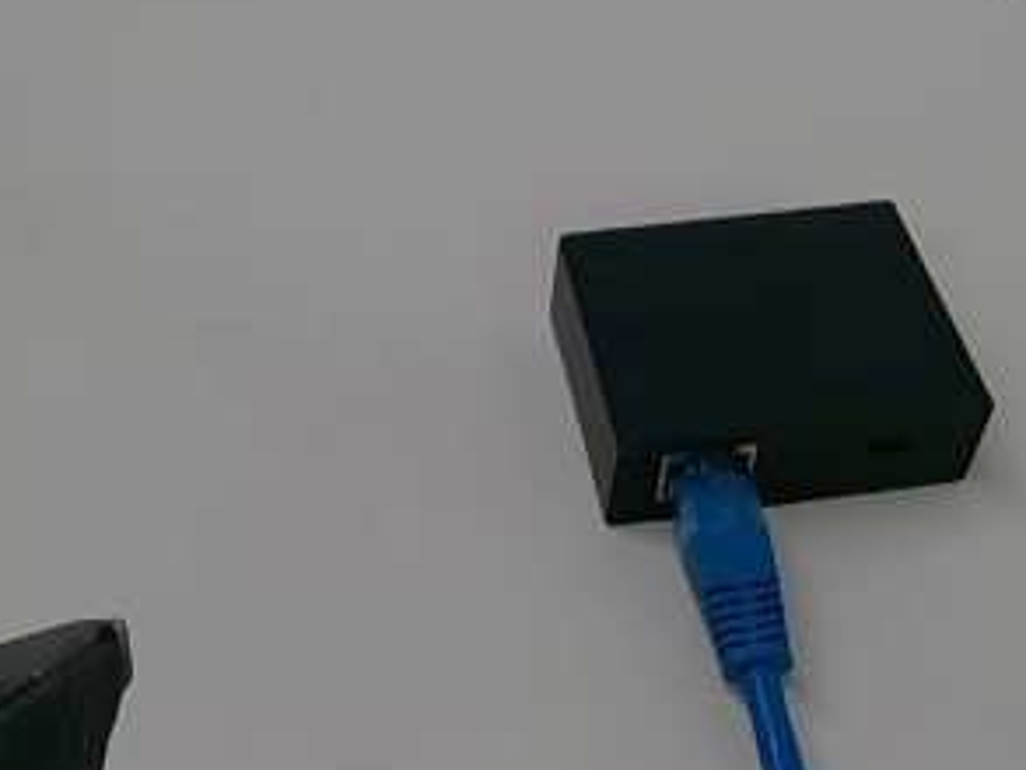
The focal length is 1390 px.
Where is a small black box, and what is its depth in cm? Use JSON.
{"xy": [793, 341], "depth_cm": 19.9}
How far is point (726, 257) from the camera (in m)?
0.21
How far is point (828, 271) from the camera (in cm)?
20.8
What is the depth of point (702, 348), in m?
0.20
